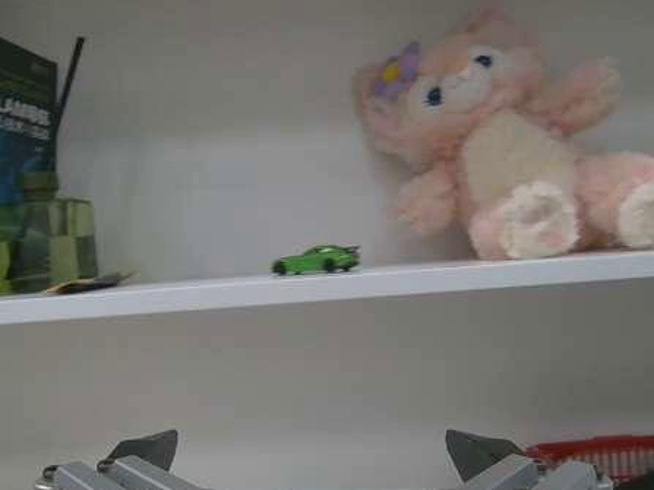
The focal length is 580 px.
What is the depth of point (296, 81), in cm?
65.8
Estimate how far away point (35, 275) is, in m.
0.56
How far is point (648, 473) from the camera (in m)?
0.67
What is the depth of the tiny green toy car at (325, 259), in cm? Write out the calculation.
True span ≈ 7.7 cm
Edge pixels: (273, 261), (358, 258)
Span in pixels = sqrt((358 - 273)^2 + (261 - 258)^2) = 85 px
Depth = focal length * true span / span in pixels = 580 * 7.7 / 85 = 52.5 cm
